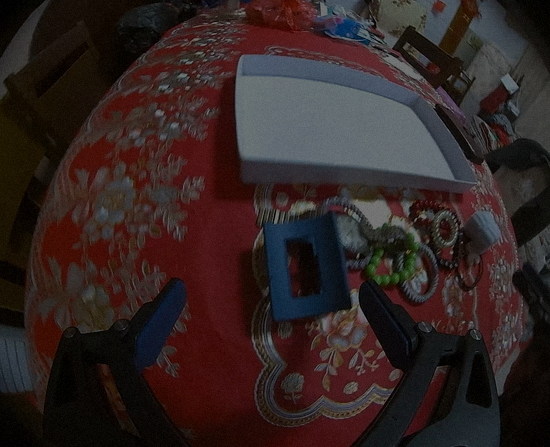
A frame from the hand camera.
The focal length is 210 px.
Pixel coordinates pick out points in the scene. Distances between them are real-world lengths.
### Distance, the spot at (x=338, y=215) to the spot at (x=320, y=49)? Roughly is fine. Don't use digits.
four hundred forty-three millimetres

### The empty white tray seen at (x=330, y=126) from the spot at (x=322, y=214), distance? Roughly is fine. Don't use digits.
one hundred twenty-two millimetres

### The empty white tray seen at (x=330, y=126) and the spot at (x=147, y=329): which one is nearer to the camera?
the spot at (x=147, y=329)

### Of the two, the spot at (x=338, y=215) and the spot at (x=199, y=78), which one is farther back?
the spot at (x=199, y=78)

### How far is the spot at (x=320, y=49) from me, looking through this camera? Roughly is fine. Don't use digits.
three hundred fifty-three millimetres

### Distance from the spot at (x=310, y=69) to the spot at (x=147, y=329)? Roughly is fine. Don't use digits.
three hundred forty-seven millimetres

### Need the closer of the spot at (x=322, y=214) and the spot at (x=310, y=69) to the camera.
the spot at (x=322, y=214)

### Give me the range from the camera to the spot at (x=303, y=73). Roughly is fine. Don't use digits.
two hundred fifty-six millimetres

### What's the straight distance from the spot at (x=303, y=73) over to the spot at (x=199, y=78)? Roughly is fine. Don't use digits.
one hundred fifty-three millimetres

